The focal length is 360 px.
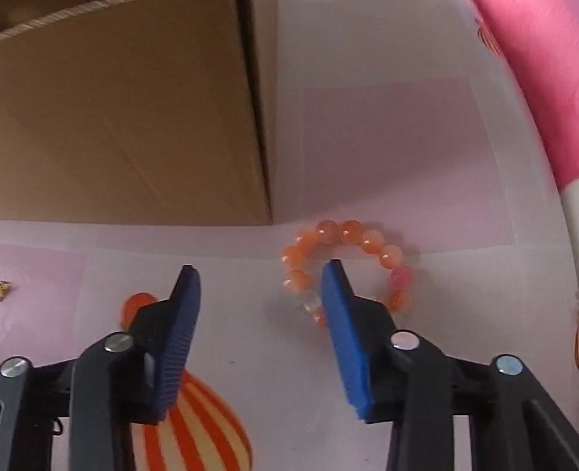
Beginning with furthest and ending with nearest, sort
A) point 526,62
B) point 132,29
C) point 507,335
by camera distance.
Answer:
point 526,62 > point 507,335 > point 132,29

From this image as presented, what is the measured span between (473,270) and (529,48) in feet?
0.564

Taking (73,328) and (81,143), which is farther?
(73,328)

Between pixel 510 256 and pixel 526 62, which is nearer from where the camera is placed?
pixel 510 256

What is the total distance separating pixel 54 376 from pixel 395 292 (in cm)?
11.5

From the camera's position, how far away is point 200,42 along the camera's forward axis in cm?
6.2

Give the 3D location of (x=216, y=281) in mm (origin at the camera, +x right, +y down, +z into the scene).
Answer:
(-29, 19, 144)

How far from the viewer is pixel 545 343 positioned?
0.123 meters

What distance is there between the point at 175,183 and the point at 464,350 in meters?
0.125

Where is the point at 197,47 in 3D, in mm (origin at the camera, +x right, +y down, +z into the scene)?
(-18, -37, 63)

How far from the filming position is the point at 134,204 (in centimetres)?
13.0

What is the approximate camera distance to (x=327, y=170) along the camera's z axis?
16.0cm

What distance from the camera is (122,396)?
2.54 inches

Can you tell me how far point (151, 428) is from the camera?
120 mm

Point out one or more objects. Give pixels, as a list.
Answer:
- bead bracelet (348, 262)

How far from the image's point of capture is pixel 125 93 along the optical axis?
0.241 ft

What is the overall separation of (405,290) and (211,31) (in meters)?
0.112

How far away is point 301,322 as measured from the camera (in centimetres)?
13.6
